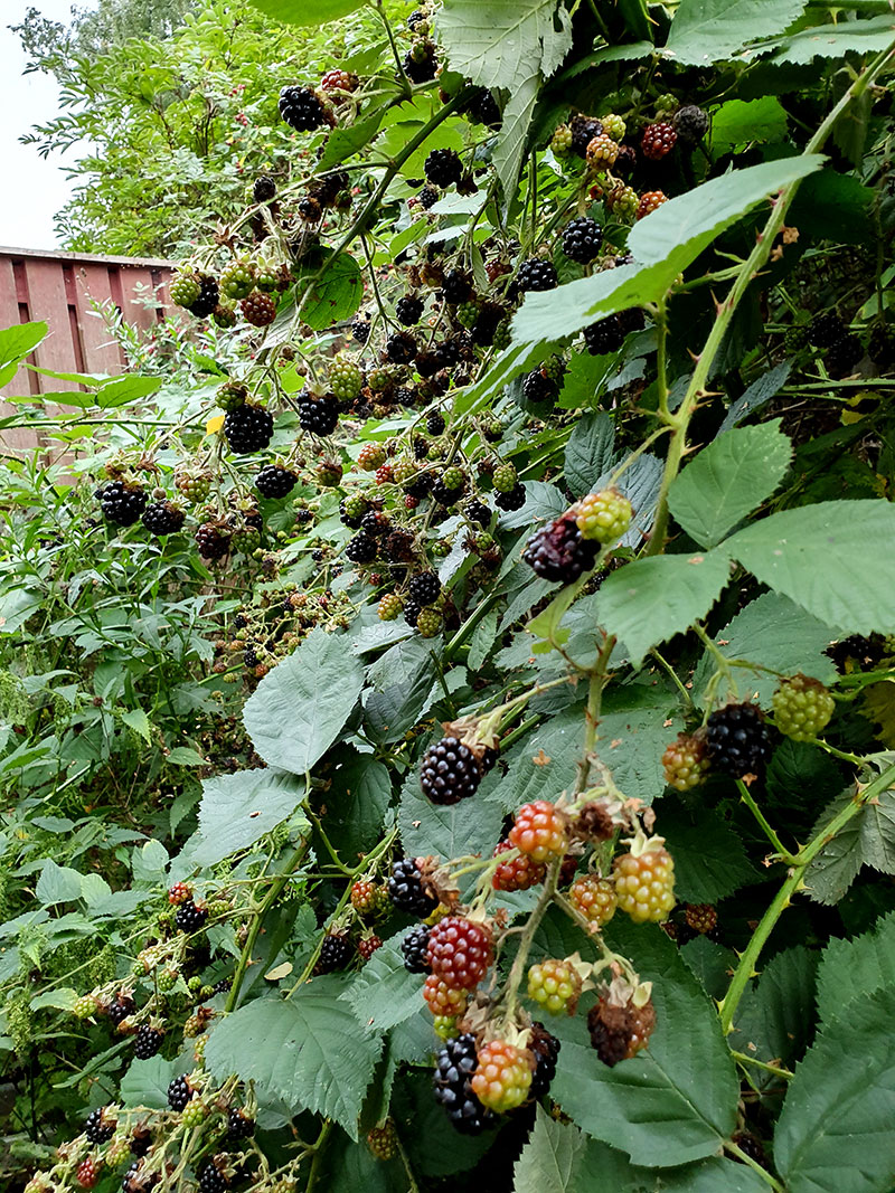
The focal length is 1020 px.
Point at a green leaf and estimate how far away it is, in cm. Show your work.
Pixel: (656, 252)
Opposite edges: (479, 384), (816, 154)
Size in the image = sqrt((816 - 479)**2 + (384 - 154)**2) = 408 px
Actual size ~ 9.0 cm
Depth = focal length * actual size / size in the image = 1020 * 9.0 / 408 = 22.5 cm
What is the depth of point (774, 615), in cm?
28.7
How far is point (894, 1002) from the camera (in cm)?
24.8
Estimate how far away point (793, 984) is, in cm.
30.4
